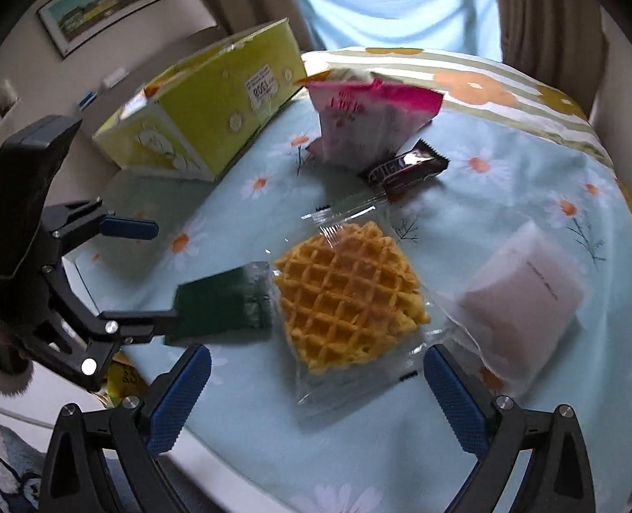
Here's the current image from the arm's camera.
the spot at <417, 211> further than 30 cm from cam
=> no
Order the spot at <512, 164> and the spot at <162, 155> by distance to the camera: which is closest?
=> the spot at <512, 164>
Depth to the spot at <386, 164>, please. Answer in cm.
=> ~19.3 cm
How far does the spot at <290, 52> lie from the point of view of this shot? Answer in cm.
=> ~28.0 cm
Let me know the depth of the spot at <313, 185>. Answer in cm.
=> ~22.6 cm
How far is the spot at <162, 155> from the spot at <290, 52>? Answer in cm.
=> ~22.4 cm
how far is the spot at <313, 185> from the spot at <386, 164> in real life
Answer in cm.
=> ~6.8 cm
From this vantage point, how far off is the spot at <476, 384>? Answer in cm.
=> ~7.1 cm
